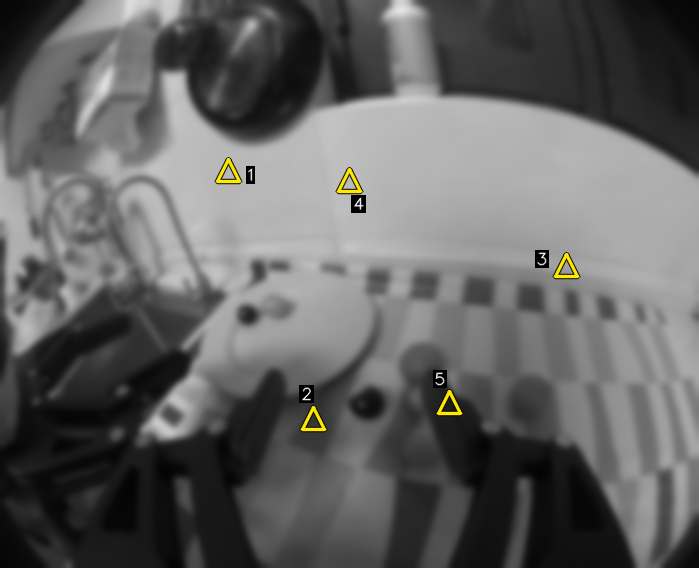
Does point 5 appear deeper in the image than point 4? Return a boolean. False
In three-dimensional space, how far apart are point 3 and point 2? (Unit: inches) 14.2 inches.
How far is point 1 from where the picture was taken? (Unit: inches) 14.2 inches.
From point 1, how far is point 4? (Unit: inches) 8.1 inches.
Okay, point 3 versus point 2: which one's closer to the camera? Point 2.
